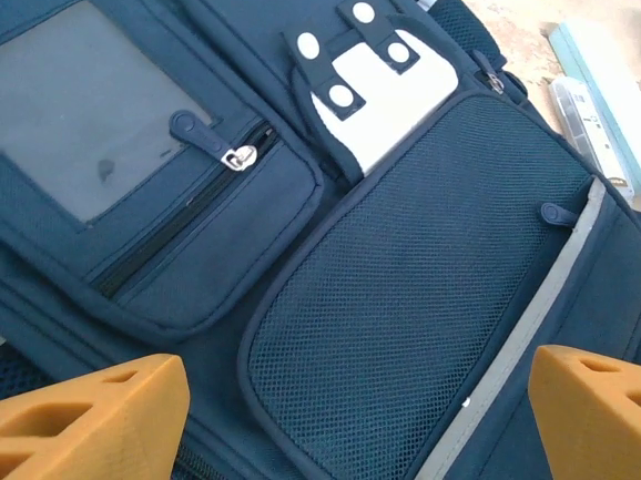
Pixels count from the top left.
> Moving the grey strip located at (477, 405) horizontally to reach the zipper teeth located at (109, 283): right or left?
left
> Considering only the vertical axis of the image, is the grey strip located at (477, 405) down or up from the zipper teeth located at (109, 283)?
down
